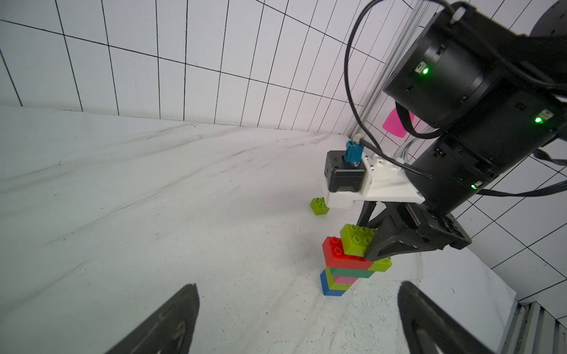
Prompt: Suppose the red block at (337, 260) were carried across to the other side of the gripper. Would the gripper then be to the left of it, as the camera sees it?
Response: No

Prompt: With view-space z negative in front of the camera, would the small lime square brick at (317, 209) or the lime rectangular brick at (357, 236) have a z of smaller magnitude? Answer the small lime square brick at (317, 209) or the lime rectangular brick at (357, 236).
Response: The lime rectangular brick

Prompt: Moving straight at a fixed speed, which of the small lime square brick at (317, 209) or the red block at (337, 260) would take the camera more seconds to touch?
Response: The small lime square brick

